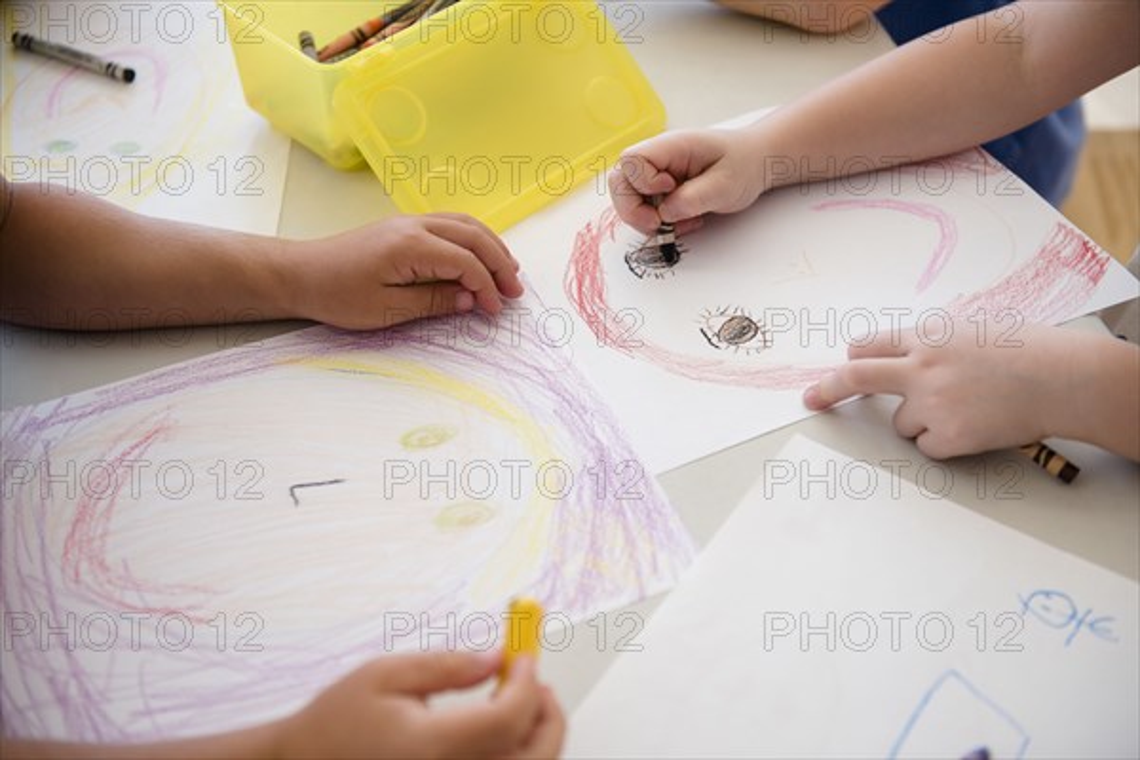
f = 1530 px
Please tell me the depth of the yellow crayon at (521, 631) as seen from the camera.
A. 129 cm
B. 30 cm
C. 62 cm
C. 62 cm
